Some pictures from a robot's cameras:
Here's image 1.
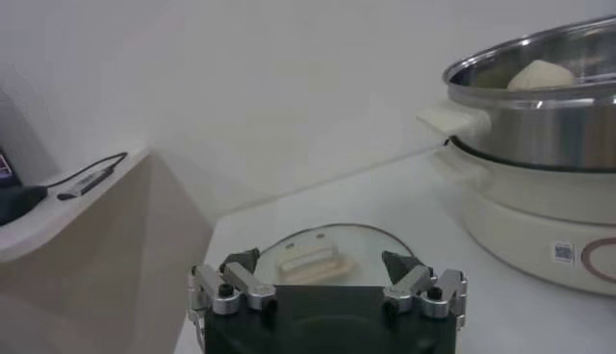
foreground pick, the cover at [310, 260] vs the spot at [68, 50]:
the cover at [310, 260]
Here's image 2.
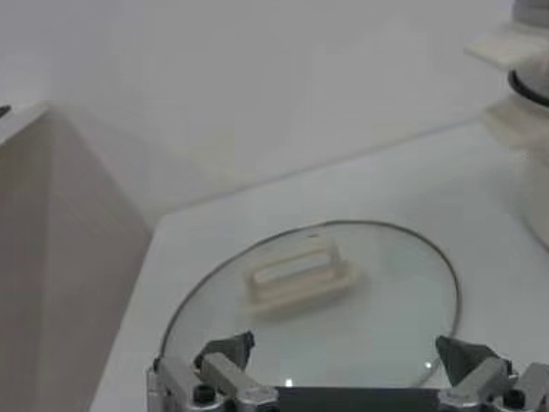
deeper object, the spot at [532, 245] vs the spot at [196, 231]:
the spot at [196, 231]
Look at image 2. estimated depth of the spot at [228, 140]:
70 centimetres
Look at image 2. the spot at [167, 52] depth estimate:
64 centimetres
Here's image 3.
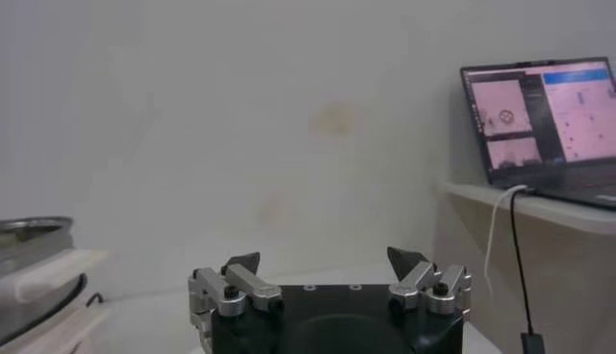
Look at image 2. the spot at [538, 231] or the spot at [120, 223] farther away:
the spot at [120, 223]
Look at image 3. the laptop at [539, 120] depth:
67 centimetres
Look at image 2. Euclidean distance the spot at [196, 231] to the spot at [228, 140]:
14 centimetres
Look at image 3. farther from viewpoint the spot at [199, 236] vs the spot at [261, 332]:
the spot at [199, 236]
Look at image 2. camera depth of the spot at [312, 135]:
69 centimetres
